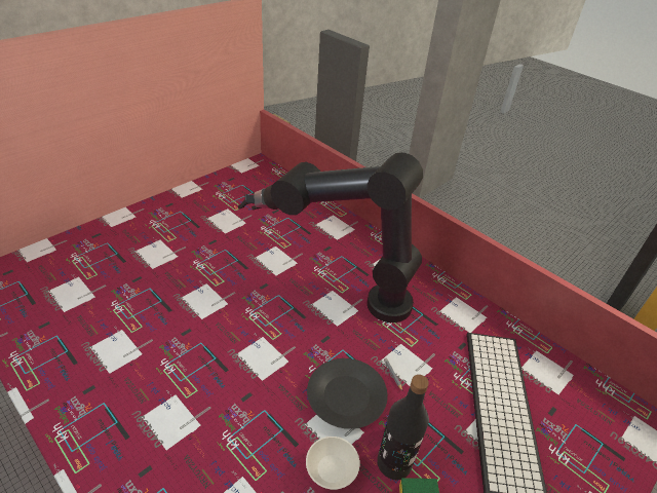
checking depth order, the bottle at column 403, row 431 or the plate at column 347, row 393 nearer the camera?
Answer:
the bottle
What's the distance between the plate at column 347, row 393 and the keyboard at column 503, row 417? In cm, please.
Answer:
36.6 cm
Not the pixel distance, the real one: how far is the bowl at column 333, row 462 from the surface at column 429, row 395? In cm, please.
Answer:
29.3 cm
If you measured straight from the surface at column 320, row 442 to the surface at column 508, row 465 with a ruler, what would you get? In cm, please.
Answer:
40.7 cm
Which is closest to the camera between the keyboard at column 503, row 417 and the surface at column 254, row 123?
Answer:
the keyboard at column 503, row 417
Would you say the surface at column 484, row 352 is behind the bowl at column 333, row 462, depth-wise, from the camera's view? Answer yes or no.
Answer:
yes
